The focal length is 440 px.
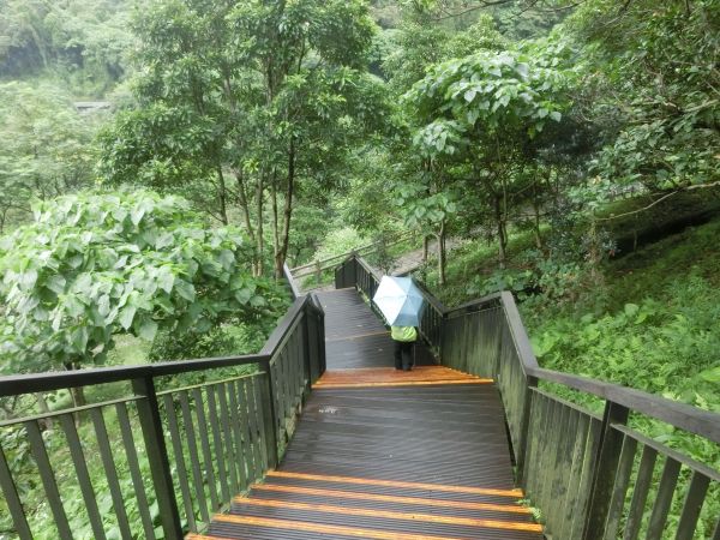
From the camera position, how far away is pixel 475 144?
682 centimetres

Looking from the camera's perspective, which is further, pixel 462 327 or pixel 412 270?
pixel 412 270

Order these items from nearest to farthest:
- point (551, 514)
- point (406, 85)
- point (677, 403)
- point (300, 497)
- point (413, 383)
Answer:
point (677, 403) → point (551, 514) → point (300, 497) → point (413, 383) → point (406, 85)

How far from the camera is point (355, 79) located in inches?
241

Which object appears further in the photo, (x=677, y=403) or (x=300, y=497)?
(x=300, y=497)

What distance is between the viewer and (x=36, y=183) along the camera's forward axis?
555 inches

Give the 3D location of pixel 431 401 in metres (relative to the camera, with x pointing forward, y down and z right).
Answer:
(4.37, 1.30, 0.70)

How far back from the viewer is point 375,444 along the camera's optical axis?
3.58m

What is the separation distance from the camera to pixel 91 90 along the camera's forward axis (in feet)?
123

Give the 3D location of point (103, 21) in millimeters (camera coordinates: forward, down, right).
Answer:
(40562, -22803, -23463)

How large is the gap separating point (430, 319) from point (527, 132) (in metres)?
3.43

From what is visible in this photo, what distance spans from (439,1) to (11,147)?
1563 cm

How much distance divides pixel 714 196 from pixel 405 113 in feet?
16.8

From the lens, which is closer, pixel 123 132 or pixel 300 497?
pixel 300 497

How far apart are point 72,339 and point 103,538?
178cm

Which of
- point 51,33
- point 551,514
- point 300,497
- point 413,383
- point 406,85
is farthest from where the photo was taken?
point 51,33

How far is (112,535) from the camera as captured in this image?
2691mm

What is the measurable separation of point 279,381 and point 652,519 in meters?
2.49

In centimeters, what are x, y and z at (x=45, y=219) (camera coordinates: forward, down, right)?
(352, -41, -250)

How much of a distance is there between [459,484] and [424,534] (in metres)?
0.78

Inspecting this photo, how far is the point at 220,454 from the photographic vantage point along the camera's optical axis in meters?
2.47

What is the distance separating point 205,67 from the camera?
253 inches

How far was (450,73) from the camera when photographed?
5141 mm
